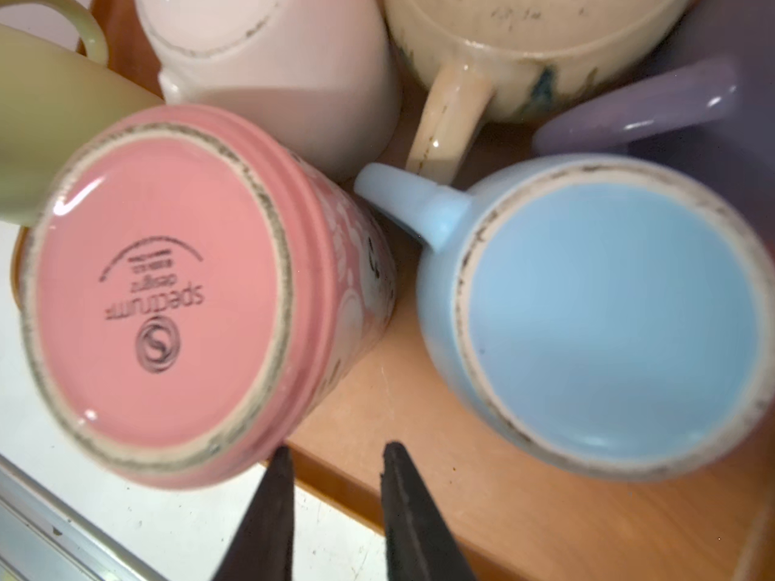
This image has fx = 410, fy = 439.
- how much further forward from the fingertips to the brown tray seen at column 705, row 534
(Unit: centimeters)
- 3.1 cm
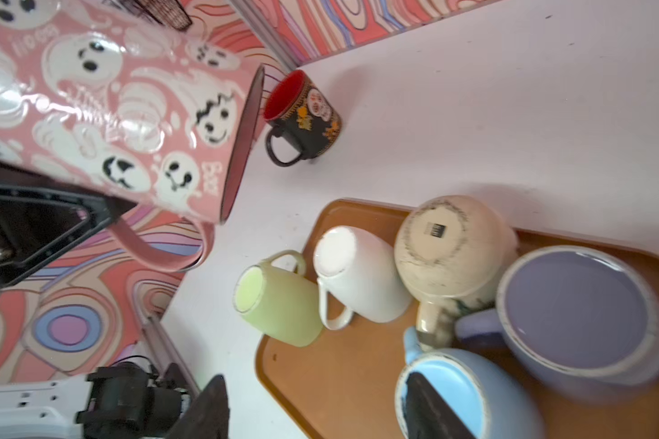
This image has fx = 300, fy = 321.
- how much further forward from the fingertips to the cream mug seen at column 357, row 275
A: 8.4 cm
B: 37.5 cm
C: 4.0 cm
D: 17.8 cm
- D
